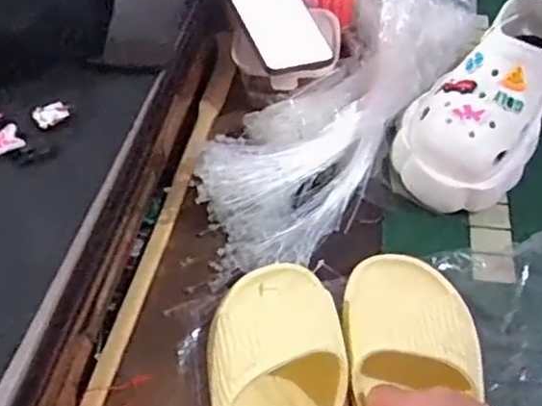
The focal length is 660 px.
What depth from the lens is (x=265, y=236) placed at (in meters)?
0.60

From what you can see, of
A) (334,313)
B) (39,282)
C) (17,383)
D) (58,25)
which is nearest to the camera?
(17,383)

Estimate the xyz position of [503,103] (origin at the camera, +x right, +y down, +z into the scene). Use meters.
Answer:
(0.212, -0.091, 0.589)

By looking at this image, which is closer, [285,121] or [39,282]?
[39,282]

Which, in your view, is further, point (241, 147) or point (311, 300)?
point (241, 147)

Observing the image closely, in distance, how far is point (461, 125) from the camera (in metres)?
0.59

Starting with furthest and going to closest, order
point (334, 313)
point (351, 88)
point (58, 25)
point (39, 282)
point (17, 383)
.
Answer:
1. point (351, 88)
2. point (58, 25)
3. point (334, 313)
4. point (39, 282)
5. point (17, 383)

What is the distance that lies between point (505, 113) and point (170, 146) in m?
0.32

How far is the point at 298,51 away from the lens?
2.190 ft

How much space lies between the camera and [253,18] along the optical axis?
68.0 cm

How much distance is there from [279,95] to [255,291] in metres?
0.22

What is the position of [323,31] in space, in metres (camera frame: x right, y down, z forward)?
(0.056, -0.180, 0.692)

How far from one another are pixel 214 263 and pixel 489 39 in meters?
0.34

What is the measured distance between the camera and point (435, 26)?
0.74 metres

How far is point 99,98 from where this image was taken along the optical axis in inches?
22.61

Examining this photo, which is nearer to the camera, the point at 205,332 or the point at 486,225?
the point at 205,332

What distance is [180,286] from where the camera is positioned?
0.59 meters

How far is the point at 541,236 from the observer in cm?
56.6

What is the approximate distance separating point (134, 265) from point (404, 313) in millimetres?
249

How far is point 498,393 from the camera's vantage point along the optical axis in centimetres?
50.1

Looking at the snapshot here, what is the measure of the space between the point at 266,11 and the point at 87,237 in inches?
12.54

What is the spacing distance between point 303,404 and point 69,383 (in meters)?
0.17

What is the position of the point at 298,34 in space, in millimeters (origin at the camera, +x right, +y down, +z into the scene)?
(30, -173, 681)
